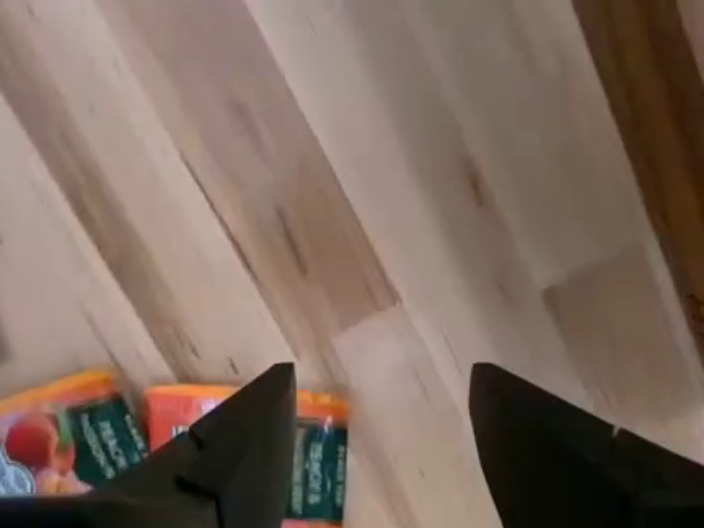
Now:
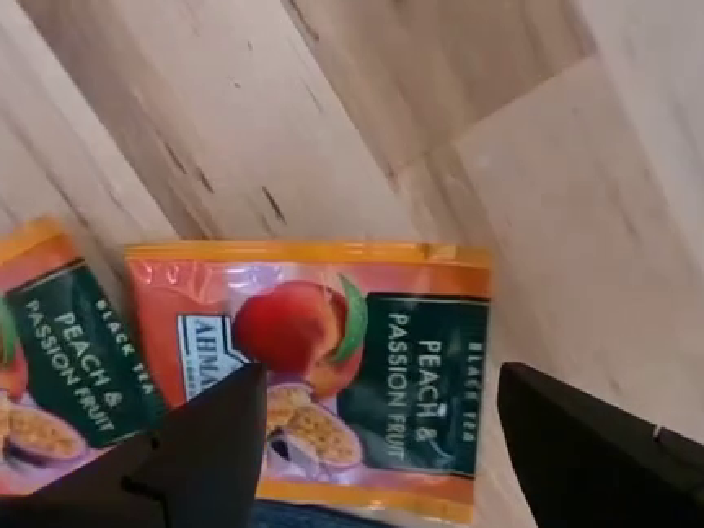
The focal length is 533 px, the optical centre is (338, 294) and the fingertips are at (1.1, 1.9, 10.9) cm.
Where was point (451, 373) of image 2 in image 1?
[328, 464]
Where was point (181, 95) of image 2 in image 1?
[186, 307]
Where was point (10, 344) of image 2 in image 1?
[66, 439]
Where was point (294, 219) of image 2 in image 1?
[244, 375]
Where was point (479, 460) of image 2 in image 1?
[345, 514]
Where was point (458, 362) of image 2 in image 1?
[332, 457]
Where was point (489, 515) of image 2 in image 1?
out of view
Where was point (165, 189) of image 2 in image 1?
[172, 355]
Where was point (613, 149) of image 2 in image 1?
[413, 349]
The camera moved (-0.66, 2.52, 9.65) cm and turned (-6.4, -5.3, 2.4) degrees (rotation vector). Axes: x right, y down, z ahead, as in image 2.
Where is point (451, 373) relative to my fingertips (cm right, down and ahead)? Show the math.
Same point in image 1: (328, 464)
Lens distortion: small
Without the rotation = (328, 464) rotated by (6.4, 5.3, -2.4) degrees = (383, 400)
Disparity in x = 383 - 451 = -68 px
Pixels from centre = 383 - 338 = 45 px
Depth = (focal length * move right - pixels from centre * move ahead) / disparity = (533 * (-0.66) - 45 * 9.65) / (-68) = (-351.78 - 434.25) / (-68) = -786.03 / (-68) = 11.6 cm
Right of the camera = (x - centre x) * depth / focal length = (451 - 338) * 11.6 / 533 = 2.5 cm
Down from the camera = (y - centre y) * depth / focal length = (373 - 294) * 11.6 / 533 = 1.7 cm
Offset = (right, down, depth) - fingertips = (2.5, 1.7, 11.6) - (1.1, 1.9, 10.9) = (1.4, -0.2, 0.7) cm
Is that point where the fingertips would close? maybe
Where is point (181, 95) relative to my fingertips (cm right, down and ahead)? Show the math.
Same point in image 1: (186, 307)
Lens distortion: small
Without the rotation = (186, 307) rotated by (6.4, 5.3, -2.4) degrees = (237, 253)
Disparity in y = 253 - 95 = 158 px
Pixels from centre = 253 - 294 = -41 px
Depth = (focal length * move down - pixels from centre * move ahead) / disparity = (533 * 2.52 - (-41) * 9.65) / 158 = (1343.16 - (-395.65)) / 158 = 1738.81 / 158 = 11.0 cm
Right of the camera = (x - centre x) * depth / focal length = (181 - 338) * 11.0 / 533 = -3.2 cm
Down from the camera = (y - centre y) * depth / focal length = (95 - 294) * 11.0 / 533 = -4.1 cm
Offset = (right, down, depth) - fingertips = (-3.2, -4.1, 11.0) - (1.1, 1.9, 10.9) = (-4.3, -6.0, 0.1) cm
Is that point where the fingertips would close? no
